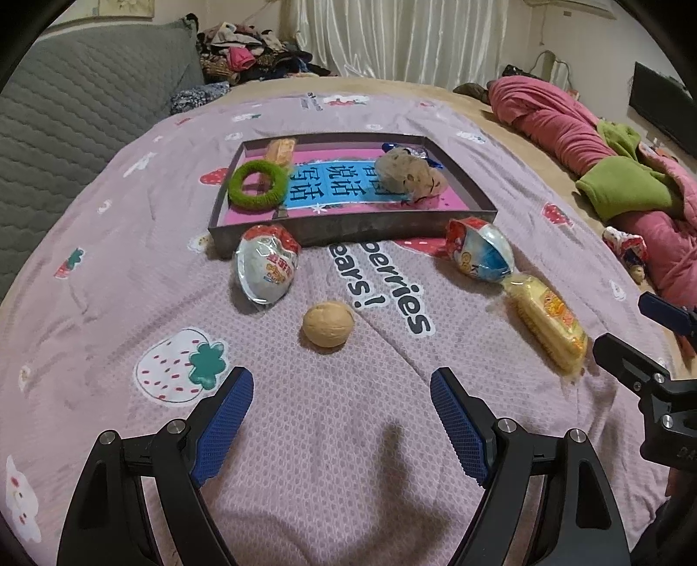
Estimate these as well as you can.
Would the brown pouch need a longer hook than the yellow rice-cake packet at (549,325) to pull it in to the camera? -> yes
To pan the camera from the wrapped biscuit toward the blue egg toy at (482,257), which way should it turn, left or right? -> right
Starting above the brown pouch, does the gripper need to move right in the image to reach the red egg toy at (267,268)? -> no
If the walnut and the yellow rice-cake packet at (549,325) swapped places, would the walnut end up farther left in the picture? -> no
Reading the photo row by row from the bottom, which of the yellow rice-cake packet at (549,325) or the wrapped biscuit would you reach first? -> the yellow rice-cake packet
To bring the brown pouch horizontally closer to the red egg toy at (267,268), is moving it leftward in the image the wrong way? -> no
